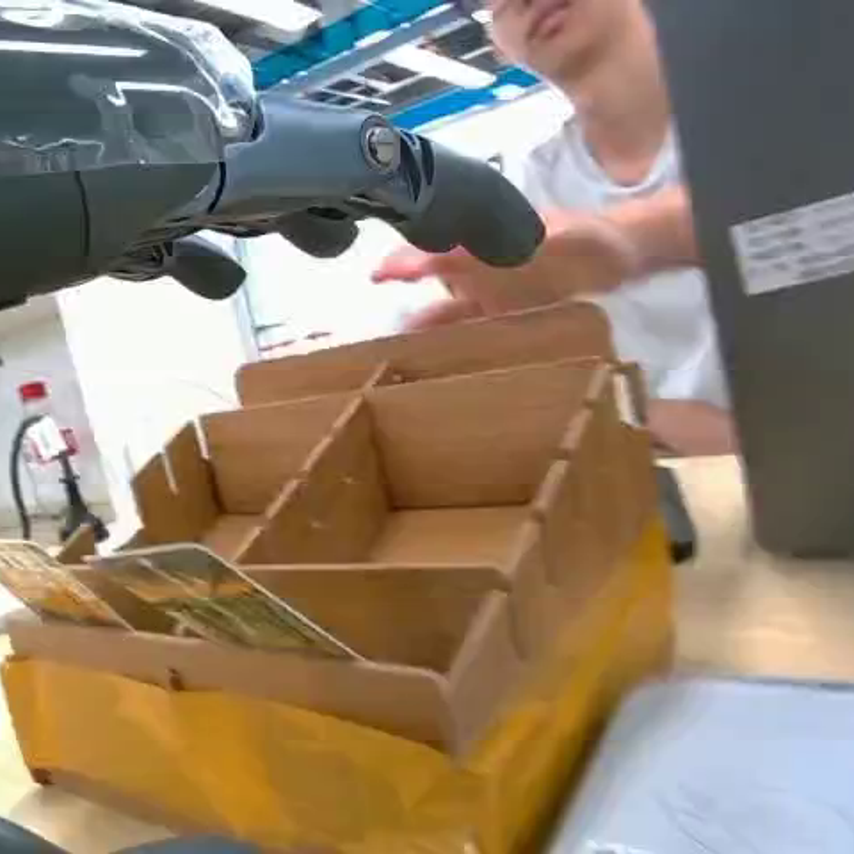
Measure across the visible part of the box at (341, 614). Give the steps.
Actual size ≈ 24.7 cm
Opposite edges: (5, 678), (666, 554)
Apparent size = √((666 − 5)² + (678 − 554)²) = 673 px
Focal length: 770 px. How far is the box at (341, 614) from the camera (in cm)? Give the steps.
Distance from the camera = focal length × actual size ÷ apparent size = 770 × 24.7 ÷ 673 = 28.3 cm
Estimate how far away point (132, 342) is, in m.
0.633
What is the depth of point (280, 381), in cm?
36.6
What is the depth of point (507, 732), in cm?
18.4
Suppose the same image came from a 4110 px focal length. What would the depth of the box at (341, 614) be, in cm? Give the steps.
Distance from the camera = focal length × actual size ÷ apparent size = 4110 × 24.7 ÷ 673 = 150.8 cm
